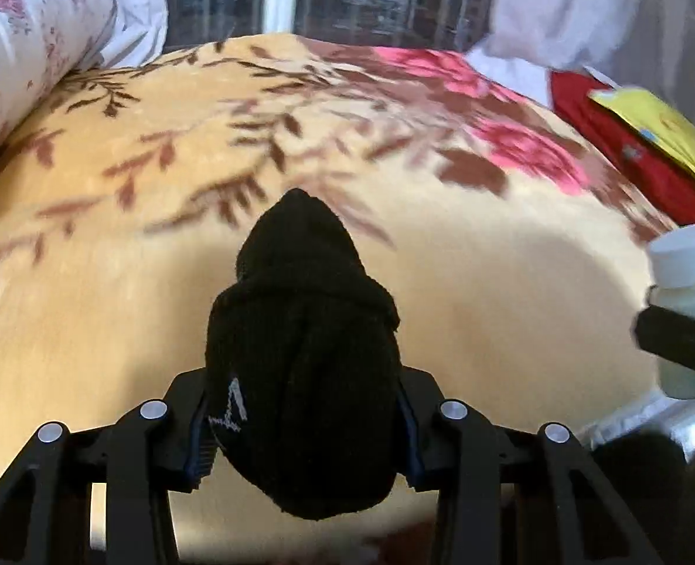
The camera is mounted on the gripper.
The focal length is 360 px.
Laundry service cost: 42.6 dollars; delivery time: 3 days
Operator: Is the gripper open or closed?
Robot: The gripper is closed around a black cloth item.
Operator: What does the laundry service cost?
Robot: 42.6 dollars
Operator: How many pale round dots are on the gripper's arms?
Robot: Four dots
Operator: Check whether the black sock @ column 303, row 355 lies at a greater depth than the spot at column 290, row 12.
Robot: No
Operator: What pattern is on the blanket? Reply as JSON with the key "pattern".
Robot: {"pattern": "flowers and leaves"}
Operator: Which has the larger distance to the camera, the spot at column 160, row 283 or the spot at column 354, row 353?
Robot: spot at column 160, row 283
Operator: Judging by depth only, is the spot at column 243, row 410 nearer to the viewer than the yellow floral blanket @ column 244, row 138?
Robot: Yes
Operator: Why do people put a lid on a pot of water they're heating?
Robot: A lid traps heat so the water boils faster.
